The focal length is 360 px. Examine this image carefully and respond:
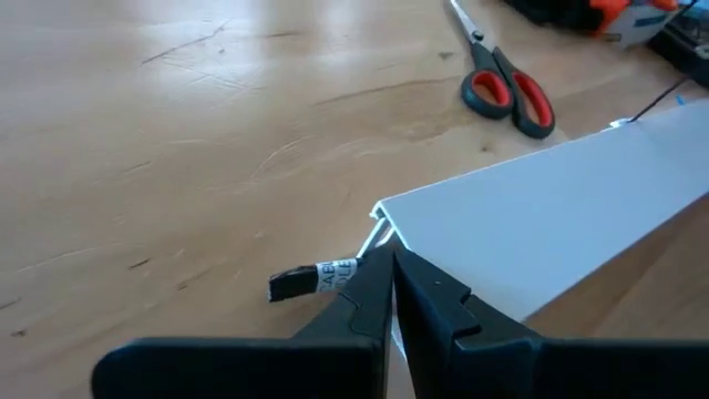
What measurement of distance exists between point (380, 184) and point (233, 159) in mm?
74

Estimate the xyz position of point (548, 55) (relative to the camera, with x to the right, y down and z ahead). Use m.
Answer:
(0.189, -0.145, 0.350)

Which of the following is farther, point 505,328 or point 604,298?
point 604,298

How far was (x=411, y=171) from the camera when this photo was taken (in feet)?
0.65

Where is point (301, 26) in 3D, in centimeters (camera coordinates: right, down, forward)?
(-3.9, -12.5, 25.2)

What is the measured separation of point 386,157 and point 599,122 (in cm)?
21.9

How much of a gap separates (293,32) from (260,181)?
13.2 centimetres

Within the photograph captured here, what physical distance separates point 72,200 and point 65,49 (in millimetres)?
93

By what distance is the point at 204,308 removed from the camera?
5.03 inches

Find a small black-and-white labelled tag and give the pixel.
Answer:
(312, 280)

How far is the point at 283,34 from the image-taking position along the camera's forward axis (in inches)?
9.40

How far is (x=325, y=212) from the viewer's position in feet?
0.55

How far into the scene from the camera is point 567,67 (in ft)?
1.14

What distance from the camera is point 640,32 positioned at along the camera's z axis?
42.3 centimetres

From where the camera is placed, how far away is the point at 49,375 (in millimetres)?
105

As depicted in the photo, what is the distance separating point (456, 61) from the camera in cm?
28.7

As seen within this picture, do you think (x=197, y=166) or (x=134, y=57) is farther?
(x=134, y=57)

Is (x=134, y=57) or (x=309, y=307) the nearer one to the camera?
(x=309, y=307)
